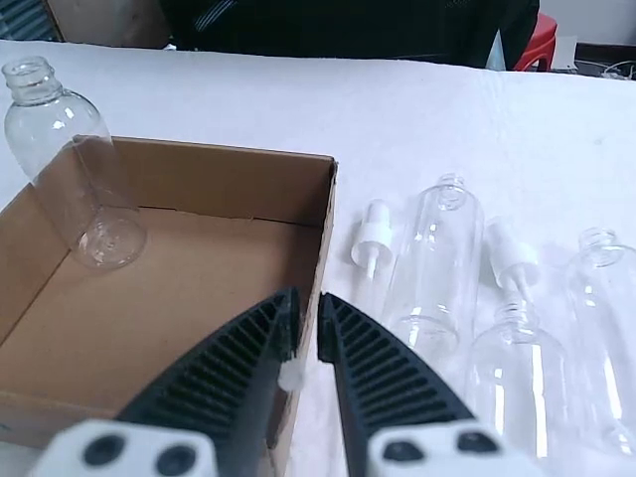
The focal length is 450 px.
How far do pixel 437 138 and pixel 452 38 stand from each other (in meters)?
0.321

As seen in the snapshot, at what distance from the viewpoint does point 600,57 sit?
1.962 meters

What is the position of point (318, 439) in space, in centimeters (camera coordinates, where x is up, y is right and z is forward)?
(-8.9, -0.4, 19.9)

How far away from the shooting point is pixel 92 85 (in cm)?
40.7

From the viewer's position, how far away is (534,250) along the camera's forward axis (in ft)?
0.877

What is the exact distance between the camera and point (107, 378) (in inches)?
8.44

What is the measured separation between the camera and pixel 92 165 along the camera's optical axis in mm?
225

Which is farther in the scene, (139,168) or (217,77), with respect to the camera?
(217,77)

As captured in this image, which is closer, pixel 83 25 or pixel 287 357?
pixel 287 357

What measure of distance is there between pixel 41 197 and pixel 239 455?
0.200 metres

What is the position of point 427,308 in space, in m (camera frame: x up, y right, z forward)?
(-0.038, 0.054, 0.241)

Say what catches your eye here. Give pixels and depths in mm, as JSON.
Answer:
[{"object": "cardboard box", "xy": [229, 184], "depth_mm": 267}, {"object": "bottles", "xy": [442, 248], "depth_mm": 270}]

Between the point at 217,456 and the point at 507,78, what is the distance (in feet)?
1.403

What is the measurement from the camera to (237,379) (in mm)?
98

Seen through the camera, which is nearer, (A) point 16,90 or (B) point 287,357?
(B) point 287,357

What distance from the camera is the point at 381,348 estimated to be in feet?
0.354

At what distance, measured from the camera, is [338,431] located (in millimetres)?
201

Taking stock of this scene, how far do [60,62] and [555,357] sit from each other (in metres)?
0.492
